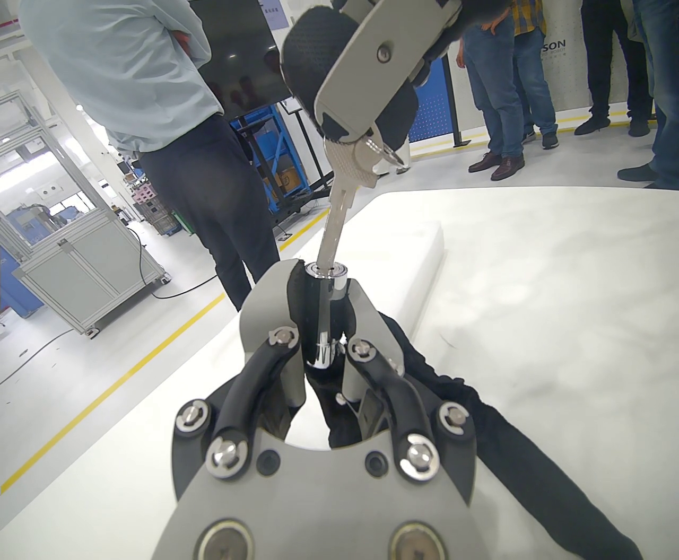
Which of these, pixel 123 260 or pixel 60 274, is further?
pixel 123 260

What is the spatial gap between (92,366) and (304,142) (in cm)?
304.2

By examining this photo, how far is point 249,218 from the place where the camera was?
0.884m

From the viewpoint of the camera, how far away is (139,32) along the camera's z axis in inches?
23.18

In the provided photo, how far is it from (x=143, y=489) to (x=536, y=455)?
332 mm

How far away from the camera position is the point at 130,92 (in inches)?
24.54

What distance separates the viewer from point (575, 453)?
14.9cm

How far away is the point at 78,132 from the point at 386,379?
232.20 inches

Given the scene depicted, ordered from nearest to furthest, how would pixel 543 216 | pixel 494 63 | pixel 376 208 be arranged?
1. pixel 543 216
2. pixel 376 208
3. pixel 494 63

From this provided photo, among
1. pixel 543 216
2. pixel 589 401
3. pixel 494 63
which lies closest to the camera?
pixel 589 401

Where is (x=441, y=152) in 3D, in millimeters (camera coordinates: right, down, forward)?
(1228, -1389, 2613)

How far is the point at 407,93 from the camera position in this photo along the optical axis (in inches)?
3.99

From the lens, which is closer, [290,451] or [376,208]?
[290,451]

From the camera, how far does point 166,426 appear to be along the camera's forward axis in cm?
28.0

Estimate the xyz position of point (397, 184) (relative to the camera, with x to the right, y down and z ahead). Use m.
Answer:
(0.686, -0.946, 2.375)

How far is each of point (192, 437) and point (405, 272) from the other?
26.7cm

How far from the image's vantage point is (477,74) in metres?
1.525

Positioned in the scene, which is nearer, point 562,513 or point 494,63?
point 562,513

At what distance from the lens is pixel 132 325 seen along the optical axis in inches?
84.11

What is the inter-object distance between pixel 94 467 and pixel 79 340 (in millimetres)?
2996

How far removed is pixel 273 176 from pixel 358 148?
277.3 cm

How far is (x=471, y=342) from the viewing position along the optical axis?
238 millimetres

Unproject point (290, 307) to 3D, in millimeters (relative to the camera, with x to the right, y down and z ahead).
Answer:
(-13, 9, 98)
